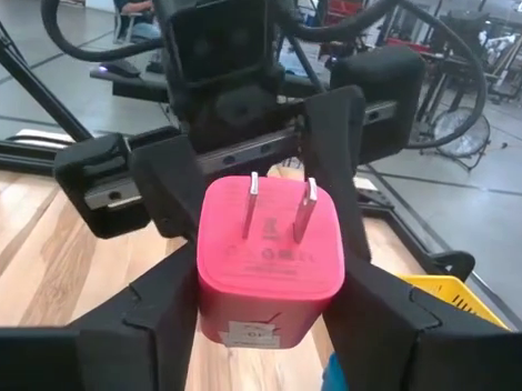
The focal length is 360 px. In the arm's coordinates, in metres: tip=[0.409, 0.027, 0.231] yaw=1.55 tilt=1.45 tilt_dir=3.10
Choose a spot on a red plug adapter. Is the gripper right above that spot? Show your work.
Red plug adapter: at (269, 253)
Going straight down, the gripper lands at: (259, 256)
Error right in the picture ≈ -0.004 m
Error up in the picture ≈ -0.020 m
Picture right, in the arm's axes = (cos(yaw), sin(yaw)) = (cos(1.55), sin(1.55)) = (0.021, 1.000)
Picture up, in the arm's axes = (-sin(yaw), cos(yaw)) = (-1.000, 0.021)
Move = error right * picture right + error up * picture up = -0.004 * (0.021, 1.000) + (-0.020) * (-1.000, 0.021) = (0.020, -0.004) m
Target = tip + move = (0.409, 0.027) + (0.020, -0.004) = (0.429, 0.023) m
Distance to move = sqrt(0.020^2 + (-0.004)^2) = 0.02040 m
Lined up (within 0.02 m)? 0.02040 >= 0.02, so no
